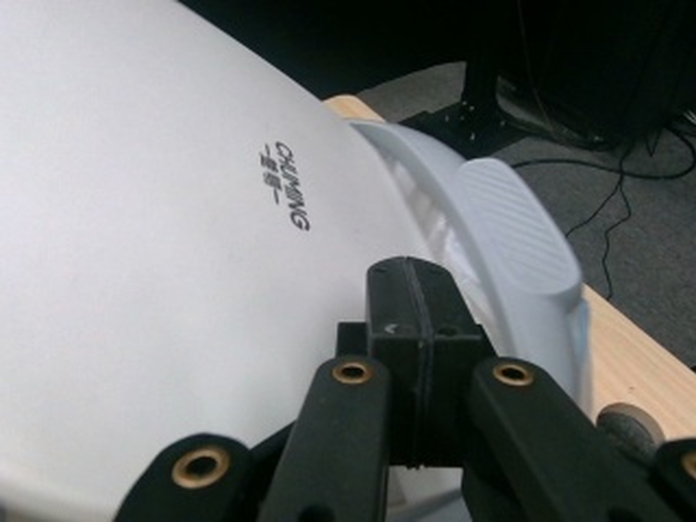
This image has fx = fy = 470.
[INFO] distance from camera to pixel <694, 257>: 1.308 meters.
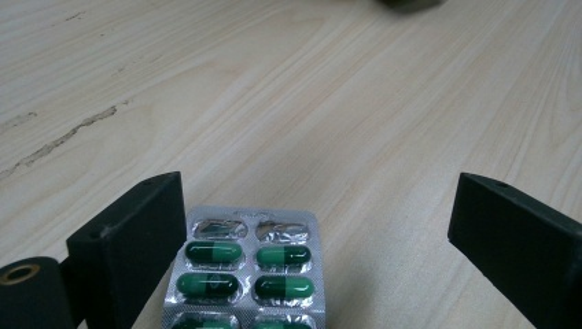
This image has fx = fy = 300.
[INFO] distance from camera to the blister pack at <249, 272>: 0.111 meters.
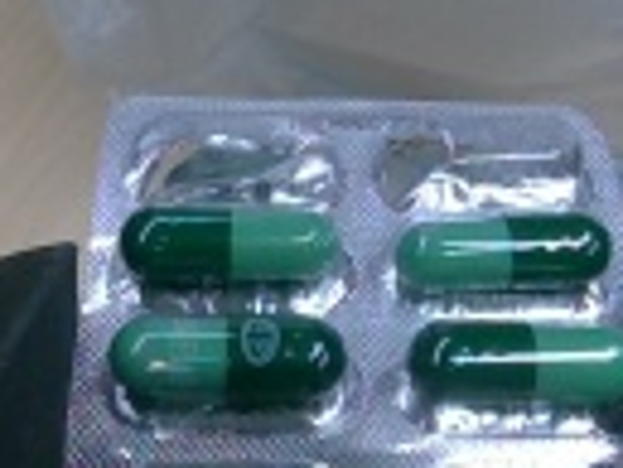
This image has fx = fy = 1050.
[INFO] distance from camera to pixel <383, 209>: 0.092 meters.
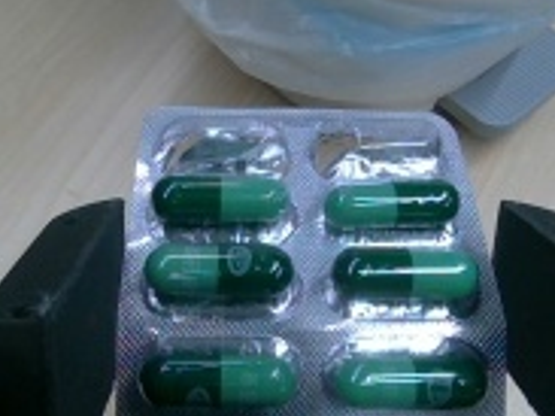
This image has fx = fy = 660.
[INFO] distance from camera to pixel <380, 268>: 0.081 meters.
